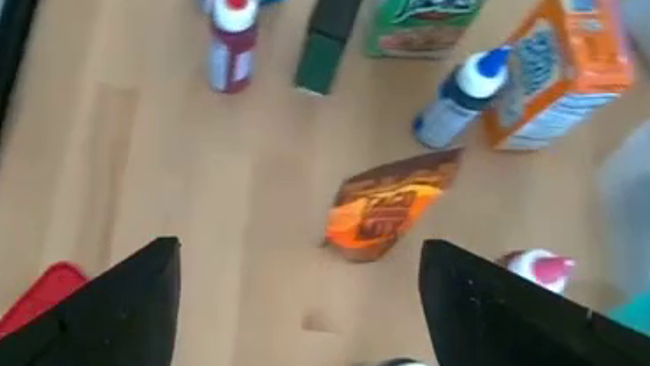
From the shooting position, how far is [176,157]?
425 mm

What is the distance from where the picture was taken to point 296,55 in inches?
18.78

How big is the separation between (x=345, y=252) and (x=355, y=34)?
19.6 centimetres

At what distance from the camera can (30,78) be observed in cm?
42.4

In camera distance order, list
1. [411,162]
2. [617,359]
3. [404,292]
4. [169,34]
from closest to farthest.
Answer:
[617,359] < [411,162] < [404,292] < [169,34]

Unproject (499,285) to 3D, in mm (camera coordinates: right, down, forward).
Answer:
(25, 15, 87)

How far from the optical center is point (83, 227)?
393 millimetres

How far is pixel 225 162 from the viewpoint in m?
0.43

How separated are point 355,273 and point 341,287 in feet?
0.05

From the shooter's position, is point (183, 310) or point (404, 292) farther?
point (404, 292)

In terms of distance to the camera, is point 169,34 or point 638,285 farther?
point 169,34

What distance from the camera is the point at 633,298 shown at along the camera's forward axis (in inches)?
17.38

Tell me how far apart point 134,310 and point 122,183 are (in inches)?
14.15

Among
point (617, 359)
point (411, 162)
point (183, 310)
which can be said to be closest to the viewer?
point (617, 359)

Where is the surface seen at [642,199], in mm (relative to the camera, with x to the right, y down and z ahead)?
(220, 11, 429)

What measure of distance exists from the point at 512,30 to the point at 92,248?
1.323ft

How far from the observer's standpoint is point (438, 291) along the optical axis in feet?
0.33

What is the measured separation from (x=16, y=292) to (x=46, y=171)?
0.296 feet

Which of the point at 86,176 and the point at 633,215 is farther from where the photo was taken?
the point at 633,215

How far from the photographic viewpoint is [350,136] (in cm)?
46.1

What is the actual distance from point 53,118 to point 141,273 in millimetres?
383

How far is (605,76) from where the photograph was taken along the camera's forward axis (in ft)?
1.23

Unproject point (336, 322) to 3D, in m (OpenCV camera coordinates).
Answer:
(0.007, 0.098, 0.408)
